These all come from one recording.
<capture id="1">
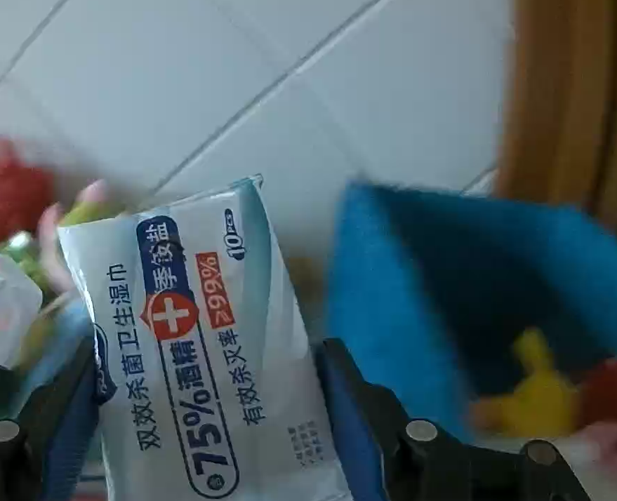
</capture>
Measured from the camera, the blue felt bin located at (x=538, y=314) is 67.7 cm away.
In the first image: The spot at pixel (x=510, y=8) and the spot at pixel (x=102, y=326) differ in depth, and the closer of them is the spot at pixel (x=102, y=326).
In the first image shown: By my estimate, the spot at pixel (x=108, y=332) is 11.0 cm from the camera.
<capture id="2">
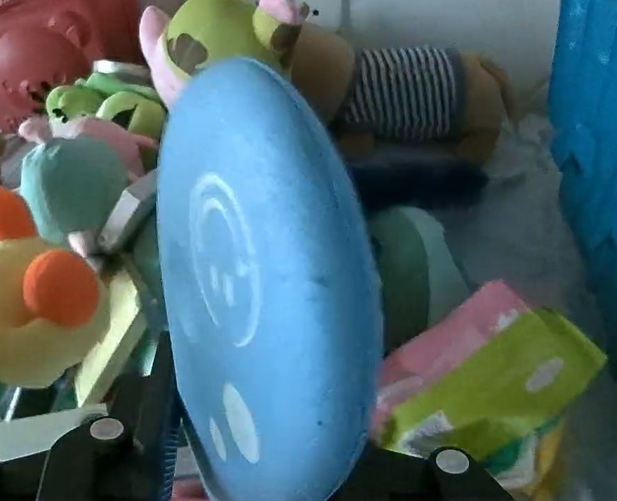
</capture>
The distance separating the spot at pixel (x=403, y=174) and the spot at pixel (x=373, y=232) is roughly 8.3 cm.
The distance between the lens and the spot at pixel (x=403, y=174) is 38.5 cm.
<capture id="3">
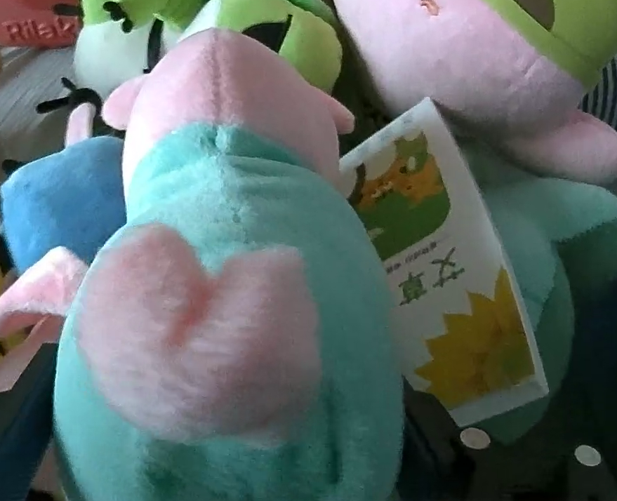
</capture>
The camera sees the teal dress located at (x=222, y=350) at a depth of 6.0 cm.
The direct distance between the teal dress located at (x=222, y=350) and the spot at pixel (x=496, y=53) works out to 16.4 cm.
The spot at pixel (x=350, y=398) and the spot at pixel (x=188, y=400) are 2.7 cm apart.
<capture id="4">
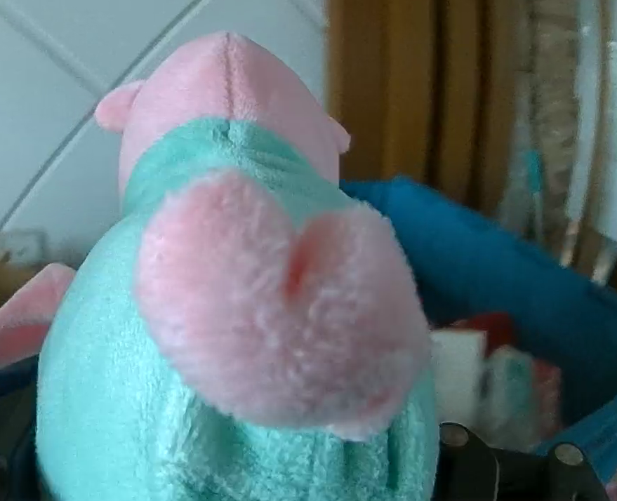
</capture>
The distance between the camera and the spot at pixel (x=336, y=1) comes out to 74.7 cm.
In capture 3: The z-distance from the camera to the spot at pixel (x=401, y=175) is 18.1 cm.
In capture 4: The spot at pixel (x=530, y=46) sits 99.7 cm from the camera.
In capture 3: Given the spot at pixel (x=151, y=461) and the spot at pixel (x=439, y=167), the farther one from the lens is the spot at pixel (x=439, y=167).
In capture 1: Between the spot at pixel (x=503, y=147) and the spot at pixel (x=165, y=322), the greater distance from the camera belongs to the spot at pixel (x=503, y=147).
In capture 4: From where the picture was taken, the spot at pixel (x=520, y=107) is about 101.5 cm away.
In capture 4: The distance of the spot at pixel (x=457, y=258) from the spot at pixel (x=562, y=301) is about 19.5 cm.
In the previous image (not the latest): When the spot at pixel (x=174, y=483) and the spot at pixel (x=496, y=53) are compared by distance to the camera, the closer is the spot at pixel (x=174, y=483).
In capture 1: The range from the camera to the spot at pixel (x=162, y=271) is 12.2 cm.
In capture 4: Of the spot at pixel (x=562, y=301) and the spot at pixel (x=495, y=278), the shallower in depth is the spot at pixel (x=562, y=301).
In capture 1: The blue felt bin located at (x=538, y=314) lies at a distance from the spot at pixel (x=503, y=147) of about 32.8 cm.
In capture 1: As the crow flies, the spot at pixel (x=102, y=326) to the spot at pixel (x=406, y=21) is 82.9 cm.
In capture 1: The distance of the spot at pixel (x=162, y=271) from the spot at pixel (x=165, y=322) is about 1.6 cm.
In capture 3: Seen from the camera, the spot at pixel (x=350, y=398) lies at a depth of 7.0 cm.
